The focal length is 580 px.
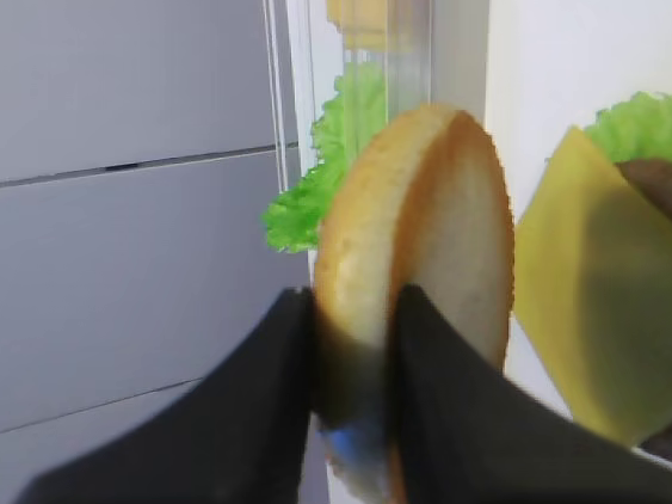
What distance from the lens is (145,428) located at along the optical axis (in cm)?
7.1

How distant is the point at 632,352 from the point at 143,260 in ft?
2.659

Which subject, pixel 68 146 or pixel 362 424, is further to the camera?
pixel 68 146

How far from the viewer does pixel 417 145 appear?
0.395ft

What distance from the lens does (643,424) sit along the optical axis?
0.572ft

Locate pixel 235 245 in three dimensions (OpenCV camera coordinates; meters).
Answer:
(-0.159, -0.011, 0.931)

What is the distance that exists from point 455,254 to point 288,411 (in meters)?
0.077

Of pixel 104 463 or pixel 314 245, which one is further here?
pixel 314 245

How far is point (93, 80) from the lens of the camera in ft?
2.497

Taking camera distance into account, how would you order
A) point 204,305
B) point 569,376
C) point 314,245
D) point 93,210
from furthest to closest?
point 204,305
point 93,210
point 314,245
point 569,376

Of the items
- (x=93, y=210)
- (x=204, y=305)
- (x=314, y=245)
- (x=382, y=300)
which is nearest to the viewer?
(x=382, y=300)

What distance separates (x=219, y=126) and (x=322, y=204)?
52.1cm

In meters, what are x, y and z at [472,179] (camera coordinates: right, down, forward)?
(0.036, -0.019, 0.153)

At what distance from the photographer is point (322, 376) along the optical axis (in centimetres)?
11.3

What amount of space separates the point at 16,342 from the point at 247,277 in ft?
1.135

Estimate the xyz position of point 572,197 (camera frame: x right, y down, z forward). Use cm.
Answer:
(7.6, -1.8, 18.7)

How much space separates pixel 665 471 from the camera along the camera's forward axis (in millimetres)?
57

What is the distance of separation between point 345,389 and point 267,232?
0.846ft

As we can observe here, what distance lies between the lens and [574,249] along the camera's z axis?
190 millimetres

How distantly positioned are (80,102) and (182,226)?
0.223 metres

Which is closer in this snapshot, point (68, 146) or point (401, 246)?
point (401, 246)

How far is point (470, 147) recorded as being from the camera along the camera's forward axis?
148 mm

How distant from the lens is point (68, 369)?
93.3 cm
